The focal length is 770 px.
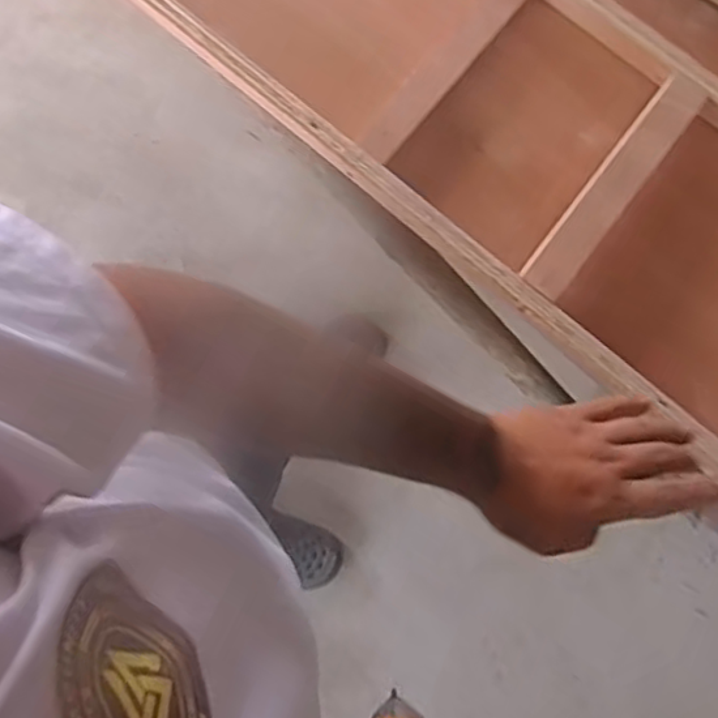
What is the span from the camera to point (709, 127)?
0.666m

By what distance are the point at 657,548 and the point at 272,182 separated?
3.180 feet

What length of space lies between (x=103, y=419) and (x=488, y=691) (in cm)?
140.3

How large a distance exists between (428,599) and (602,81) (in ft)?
3.672

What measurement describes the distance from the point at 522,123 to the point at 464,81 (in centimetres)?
6.3

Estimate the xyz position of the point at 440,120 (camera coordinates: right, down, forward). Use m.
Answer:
(0.070, -0.214, 0.647)

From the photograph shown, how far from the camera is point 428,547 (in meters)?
1.530

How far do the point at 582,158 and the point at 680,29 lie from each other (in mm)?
156

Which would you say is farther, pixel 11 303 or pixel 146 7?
pixel 146 7

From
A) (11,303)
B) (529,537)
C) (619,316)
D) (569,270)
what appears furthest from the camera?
(619,316)

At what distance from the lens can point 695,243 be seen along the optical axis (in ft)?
2.245

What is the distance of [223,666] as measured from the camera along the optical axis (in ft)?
1.029

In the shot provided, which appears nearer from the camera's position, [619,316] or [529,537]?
[529,537]

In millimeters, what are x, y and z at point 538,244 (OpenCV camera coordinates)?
(148, -103, 640)

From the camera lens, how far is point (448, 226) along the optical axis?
0.615 meters

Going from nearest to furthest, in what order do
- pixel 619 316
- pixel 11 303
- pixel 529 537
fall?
pixel 11 303 → pixel 529 537 → pixel 619 316

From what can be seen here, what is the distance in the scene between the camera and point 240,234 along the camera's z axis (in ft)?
4.966

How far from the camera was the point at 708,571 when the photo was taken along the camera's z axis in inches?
57.65

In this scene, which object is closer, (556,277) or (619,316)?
(556,277)

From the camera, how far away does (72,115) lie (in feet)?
5.003

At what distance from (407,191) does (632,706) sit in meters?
1.260

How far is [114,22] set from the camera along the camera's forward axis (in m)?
1.494

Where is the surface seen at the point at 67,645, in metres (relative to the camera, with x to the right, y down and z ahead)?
(-0.080, 0.074, 0.226)
